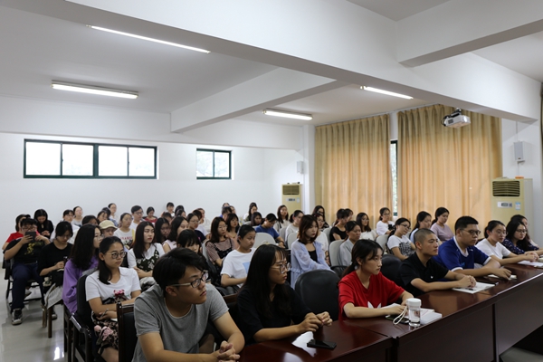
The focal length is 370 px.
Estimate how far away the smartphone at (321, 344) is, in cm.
176.6
